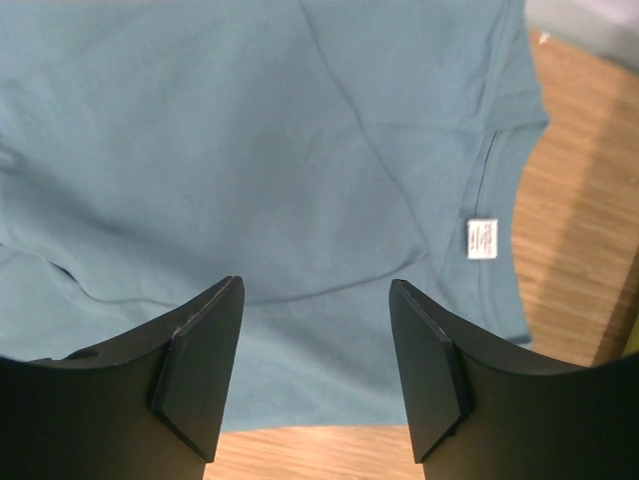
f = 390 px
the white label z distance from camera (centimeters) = 26.3
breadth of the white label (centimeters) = 2.0
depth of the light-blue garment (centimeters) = 24.2
